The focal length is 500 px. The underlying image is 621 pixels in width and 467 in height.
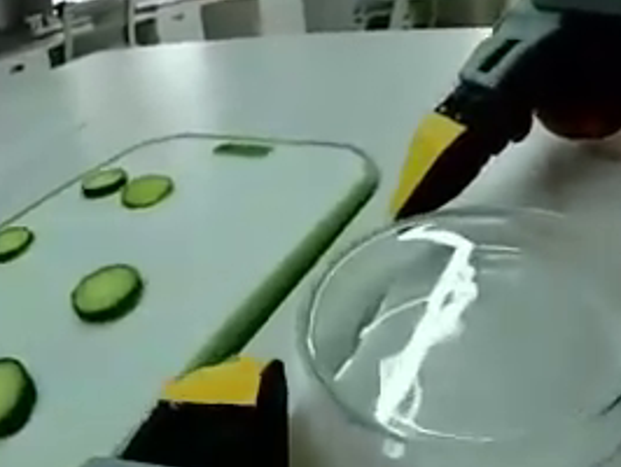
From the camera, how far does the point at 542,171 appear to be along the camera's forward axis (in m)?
0.232

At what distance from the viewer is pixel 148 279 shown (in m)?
0.203

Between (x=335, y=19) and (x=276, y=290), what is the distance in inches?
202.88

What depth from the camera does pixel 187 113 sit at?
0.437m

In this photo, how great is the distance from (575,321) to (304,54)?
0.540m

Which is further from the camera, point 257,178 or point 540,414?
point 257,178

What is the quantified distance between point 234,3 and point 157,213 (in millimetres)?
4192

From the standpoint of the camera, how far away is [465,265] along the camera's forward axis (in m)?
0.164

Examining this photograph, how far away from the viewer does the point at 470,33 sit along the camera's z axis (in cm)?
59.0

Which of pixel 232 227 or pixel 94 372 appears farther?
pixel 232 227

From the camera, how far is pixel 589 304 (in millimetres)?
141

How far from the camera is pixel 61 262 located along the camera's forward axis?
8.81 inches

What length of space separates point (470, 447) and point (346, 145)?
0.702 ft

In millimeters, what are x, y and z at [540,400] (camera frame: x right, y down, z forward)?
(57, 48, 118)

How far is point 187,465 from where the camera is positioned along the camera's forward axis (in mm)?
78

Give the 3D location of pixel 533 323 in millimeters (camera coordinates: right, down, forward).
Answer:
(67, 30, 143)

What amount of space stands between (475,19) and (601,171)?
254.6cm

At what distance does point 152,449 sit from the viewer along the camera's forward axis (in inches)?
3.19

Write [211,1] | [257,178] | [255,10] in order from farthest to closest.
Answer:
[255,10] > [211,1] > [257,178]

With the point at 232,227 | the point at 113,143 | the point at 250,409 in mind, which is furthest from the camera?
the point at 113,143

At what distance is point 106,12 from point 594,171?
2.831 m

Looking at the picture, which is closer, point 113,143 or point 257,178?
point 257,178

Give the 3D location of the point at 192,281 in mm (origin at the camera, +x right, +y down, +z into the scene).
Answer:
(-48, 20, 197)
